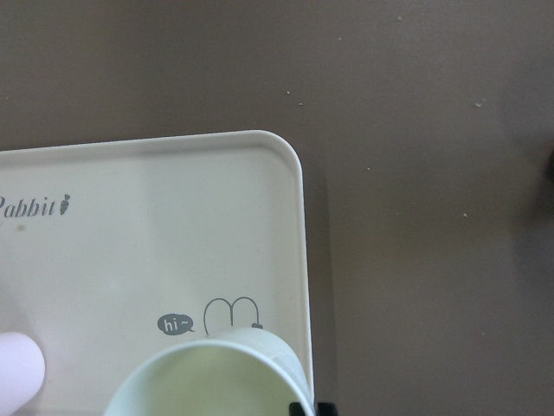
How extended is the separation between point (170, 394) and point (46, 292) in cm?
17.5

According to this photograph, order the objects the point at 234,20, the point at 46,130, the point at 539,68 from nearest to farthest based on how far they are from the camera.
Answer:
the point at 539,68
the point at 234,20
the point at 46,130

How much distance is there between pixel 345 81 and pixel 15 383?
1.062ft

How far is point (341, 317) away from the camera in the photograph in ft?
0.941

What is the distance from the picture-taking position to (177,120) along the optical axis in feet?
1.029

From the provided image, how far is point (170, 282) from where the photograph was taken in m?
0.307

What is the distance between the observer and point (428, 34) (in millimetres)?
286

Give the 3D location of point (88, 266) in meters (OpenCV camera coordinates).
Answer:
(-0.151, 0.048, 0.318)

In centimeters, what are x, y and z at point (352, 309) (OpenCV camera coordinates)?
(5.3, 7.4, 28.6)

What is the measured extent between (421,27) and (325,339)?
235 millimetres

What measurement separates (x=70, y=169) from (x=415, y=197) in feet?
0.886

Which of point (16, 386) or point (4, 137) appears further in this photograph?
point (4, 137)

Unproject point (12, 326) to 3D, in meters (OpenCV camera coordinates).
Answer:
(-0.217, 0.098, 0.326)

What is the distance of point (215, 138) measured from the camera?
0.302 meters

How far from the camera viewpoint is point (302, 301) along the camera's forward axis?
0.947 feet

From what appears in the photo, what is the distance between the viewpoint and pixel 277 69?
303 millimetres

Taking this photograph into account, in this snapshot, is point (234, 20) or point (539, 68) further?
point (234, 20)

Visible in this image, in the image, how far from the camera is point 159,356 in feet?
0.689

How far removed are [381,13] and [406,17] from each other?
0.72 inches

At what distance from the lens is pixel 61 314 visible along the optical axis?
12.60 inches

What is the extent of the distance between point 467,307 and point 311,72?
201 mm

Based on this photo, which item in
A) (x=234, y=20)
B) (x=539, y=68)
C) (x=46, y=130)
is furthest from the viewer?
(x=46, y=130)

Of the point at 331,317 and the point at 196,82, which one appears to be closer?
the point at 331,317
